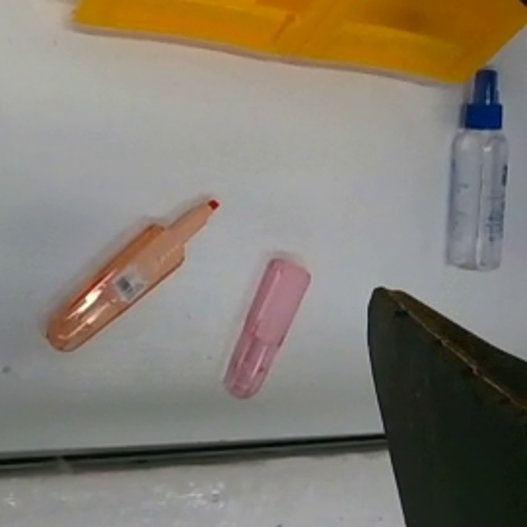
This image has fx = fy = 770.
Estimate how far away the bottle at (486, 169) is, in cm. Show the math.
True size ~ 3.3 cm
Edges: (451, 168), (505, 171)
Size in pixels = sqrt((505 - 451)**2 + (171 - 168)**2) = 54 px
Distance = focal length * true size / size in pixels = 770 * 3.3 / 54 = 47.1 cm
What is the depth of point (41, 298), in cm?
39.6
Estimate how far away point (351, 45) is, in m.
0.407
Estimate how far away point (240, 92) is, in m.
0.425
